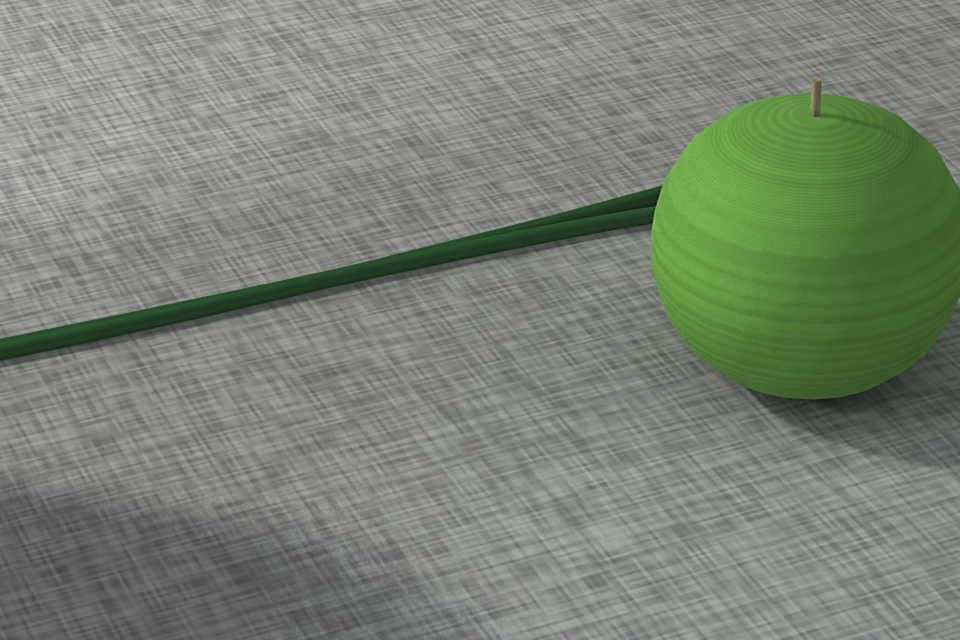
- Need the closer of the spot at (537,176) and the spot at (856,337) to the camera.
- The spot at (856,337).
- When you look at this photo, can you tell me which of the two, the spot at (795,290) or the spot at (145,233), is positioned farther away from the camera that took it?
- The spot at (145,233).
- Does the spot at (730,580) sit beyond the 1700 millimetres mark from the camera? Reply YES or NO.
- NO.
- distance camera the spot at (318,194)
Measure in mm.
- Approx. 907 millimetres.
- What depth does the camera see the spot at (232,291) at? Measure in mm.
- Approx. 849 millimetres.
